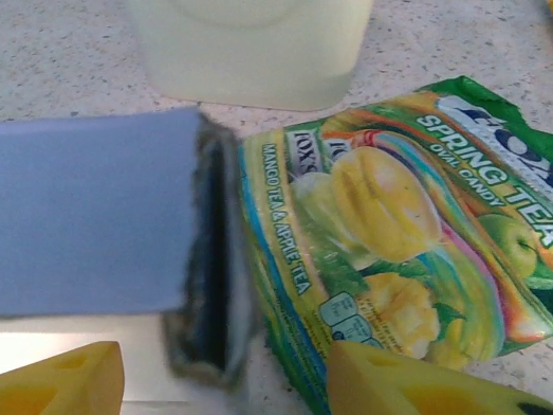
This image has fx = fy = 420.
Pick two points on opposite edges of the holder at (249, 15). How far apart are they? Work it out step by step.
True span ≈ 10.9 cm
Edge pixels: (136, 31), (365, 31)
Span in pixels = 365 − 136 = 229 px
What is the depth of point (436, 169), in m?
0.158
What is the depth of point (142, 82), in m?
0.247
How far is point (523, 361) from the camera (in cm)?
15.2
